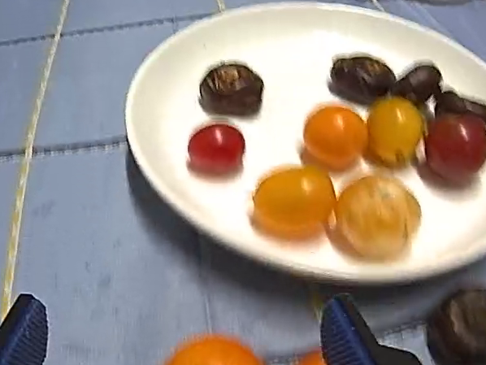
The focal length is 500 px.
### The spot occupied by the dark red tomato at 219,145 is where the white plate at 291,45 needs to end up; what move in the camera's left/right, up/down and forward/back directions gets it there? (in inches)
Left: 2.5 in, down: 3.3 in, back: 4.0 in

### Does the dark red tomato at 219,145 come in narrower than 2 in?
Yep

